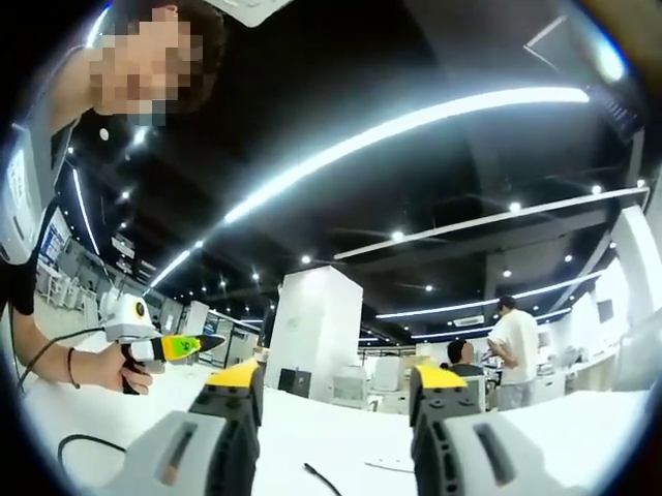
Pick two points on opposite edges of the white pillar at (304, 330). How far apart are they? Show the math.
Real size ≈ 135.1 cm
Edge pixels: (274, 325), (358, 339)
Size in the image = √((358 − 274)² + (339 − 325)²) = 85 px
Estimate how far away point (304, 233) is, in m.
3.184
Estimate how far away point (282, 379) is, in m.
2.438
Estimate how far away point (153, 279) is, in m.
4.574
